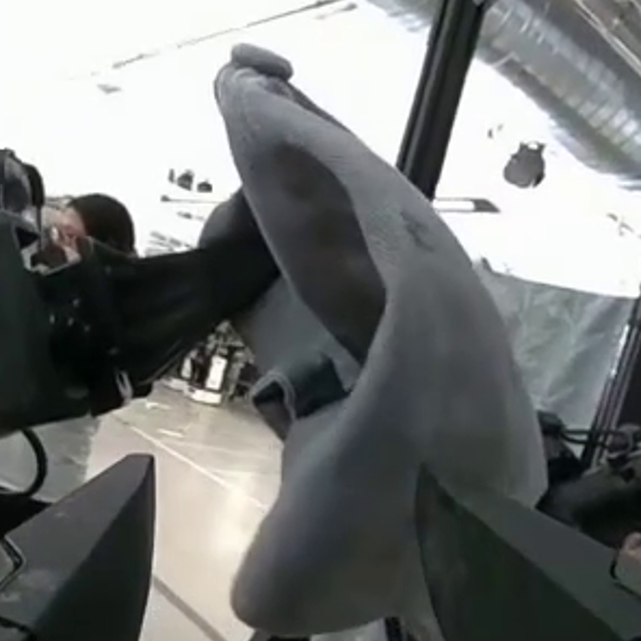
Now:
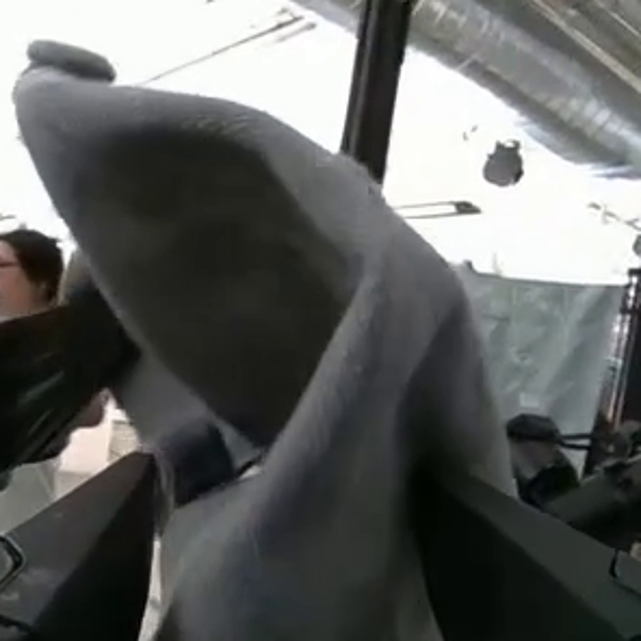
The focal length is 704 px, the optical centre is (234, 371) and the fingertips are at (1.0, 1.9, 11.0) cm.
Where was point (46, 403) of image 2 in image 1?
[179, 331]
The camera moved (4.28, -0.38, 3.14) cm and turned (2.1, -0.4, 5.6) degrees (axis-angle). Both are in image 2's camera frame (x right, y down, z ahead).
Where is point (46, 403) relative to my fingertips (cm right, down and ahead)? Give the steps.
In image 1: (179, 331)
Lens distortion: small
With the camera's turn undone = (179, 331) rotated by (-2.1, 0.4, -5.6) degrees = (182, 362)
Disparity in x = 182 - 46 = 136 px
Pixels from centre = 182 - 234 = -52 px
Depth = (focal length * move right - pixels from centre * move ahead) / disparity = (704 * 4.28 - (-52) * 3.14) / 136 = (3013.12 - (-163.28)) / 136 = 3176.4 / 136 = 23.4 cm
Right of the camera = (x - centre x) * depth / focal length = (46 - 234) * 23.4 / 704 = -6.2 cm
Down from the camera = (y - centre y) * depth / focal length = (403 - 371) * 23.4 / 704 = 1.1 cm
Offset = (right, down, depth) - fingertips = (-6.2, 1.1, 23.4) - (1.0, 1.9, 11.0) = (-7.2, -0.8, 12.4) cm
Between the fingers? no
